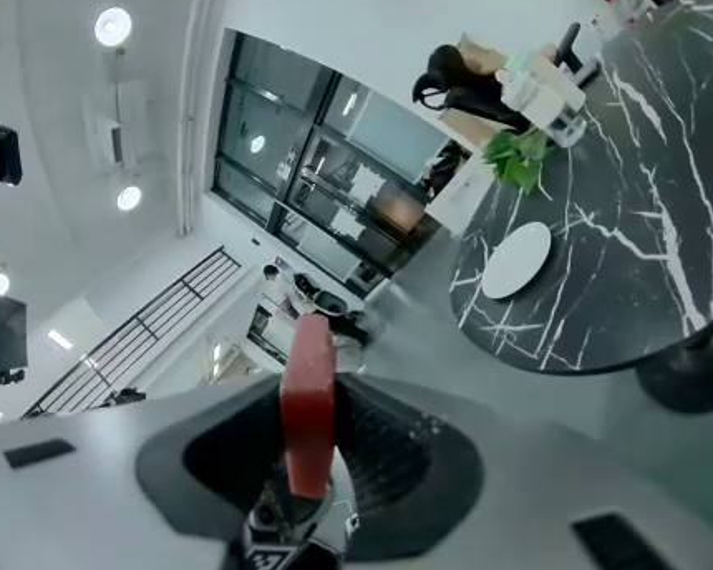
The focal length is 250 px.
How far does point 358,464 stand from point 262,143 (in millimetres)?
4858

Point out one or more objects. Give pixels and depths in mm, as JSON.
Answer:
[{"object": "meat", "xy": [307, 400], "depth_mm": 85}, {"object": "plate", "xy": [516, 262], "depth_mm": 415}]

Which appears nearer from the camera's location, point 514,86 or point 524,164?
point 514,86

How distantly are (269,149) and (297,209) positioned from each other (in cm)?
123.7

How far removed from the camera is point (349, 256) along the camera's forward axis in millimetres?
4826

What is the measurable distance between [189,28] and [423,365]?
5.094m

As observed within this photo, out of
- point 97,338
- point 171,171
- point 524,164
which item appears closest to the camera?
point 524,164

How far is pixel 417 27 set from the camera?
1.899 m

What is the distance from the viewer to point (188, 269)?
4.830 meters

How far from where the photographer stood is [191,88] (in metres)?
2.809

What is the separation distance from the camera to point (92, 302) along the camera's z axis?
3.494 meters

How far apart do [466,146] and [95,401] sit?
6998 millimetres

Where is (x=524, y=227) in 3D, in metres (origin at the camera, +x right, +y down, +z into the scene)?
(0.315, -0.097, 0.430)

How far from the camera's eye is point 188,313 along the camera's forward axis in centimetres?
428.8

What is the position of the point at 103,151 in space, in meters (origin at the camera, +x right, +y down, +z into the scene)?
(-3.983, -2.062, 2.411)

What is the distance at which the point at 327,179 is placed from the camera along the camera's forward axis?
12.975 ft

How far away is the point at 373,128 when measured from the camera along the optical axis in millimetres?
3174

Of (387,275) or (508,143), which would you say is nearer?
(508,143)
